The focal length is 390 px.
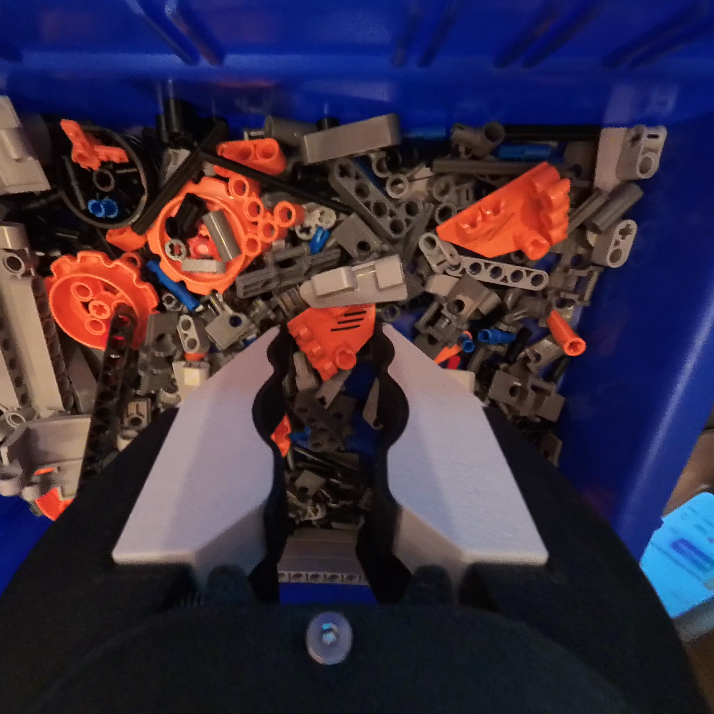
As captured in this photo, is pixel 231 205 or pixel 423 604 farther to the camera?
pixel 231 205

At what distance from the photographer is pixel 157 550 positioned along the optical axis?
0.060 m

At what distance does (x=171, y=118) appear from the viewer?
0.109m

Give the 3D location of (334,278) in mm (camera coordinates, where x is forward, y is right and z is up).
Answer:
(126, -8, 25)

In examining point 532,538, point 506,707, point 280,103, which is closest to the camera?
point 506,707

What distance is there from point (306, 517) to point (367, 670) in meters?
0.149

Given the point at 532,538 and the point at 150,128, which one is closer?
the point at 532,538

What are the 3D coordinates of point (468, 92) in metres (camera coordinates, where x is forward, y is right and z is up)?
(0.106, 0.029, 0.069)

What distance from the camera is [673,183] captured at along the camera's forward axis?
0.127 meters

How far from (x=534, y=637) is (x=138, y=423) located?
16.3 cm

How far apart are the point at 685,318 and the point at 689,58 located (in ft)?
0.218

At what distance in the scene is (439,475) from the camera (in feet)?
0.251

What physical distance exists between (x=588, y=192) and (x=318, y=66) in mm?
105

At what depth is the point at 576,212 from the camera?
13.9 cm

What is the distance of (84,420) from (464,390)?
14.6cm

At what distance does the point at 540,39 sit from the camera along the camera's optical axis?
0.267 feet

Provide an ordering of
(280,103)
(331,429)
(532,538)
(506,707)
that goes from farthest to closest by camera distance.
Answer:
(331,429)
(280,103)
(532,538)
(506,707)

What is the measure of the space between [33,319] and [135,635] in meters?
0.129

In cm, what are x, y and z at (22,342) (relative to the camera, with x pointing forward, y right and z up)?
(14.0, -12.8, 0.5)

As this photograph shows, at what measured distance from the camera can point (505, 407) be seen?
16.8cm

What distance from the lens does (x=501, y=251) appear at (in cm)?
14.3

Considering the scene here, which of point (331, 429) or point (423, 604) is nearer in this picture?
point (423, 604)

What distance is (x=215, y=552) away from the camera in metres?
0.061
